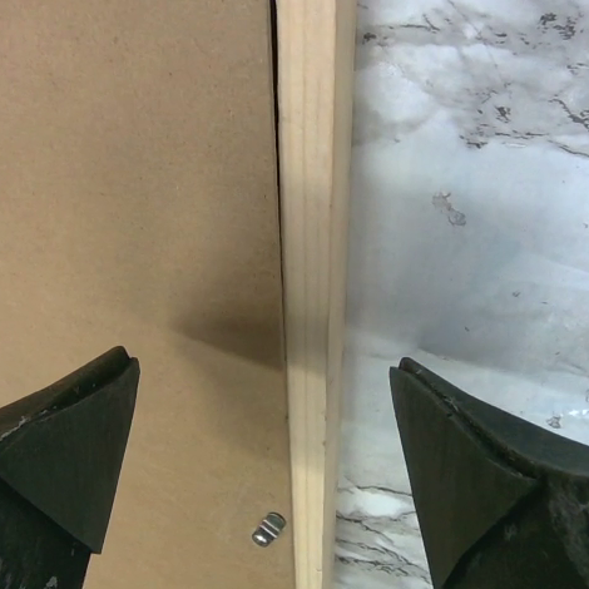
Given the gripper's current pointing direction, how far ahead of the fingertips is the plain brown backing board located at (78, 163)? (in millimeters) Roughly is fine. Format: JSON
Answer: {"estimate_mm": 63}
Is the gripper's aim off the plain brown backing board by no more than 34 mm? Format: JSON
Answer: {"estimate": false}
